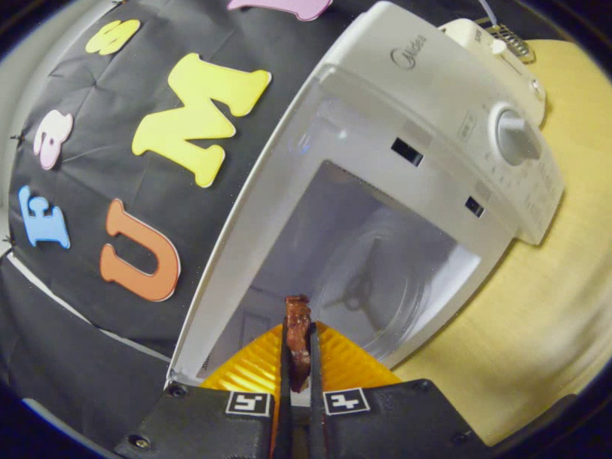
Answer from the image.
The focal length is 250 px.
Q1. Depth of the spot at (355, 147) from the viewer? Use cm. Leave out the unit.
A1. 13

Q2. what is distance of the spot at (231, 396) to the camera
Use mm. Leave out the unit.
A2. 57

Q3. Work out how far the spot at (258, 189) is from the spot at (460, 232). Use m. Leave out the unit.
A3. 0.16

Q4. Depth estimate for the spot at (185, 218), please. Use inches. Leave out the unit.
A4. 23

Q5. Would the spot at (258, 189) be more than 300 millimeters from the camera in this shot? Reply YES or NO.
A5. NO

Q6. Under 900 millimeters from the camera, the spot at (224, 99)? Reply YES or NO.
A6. YES

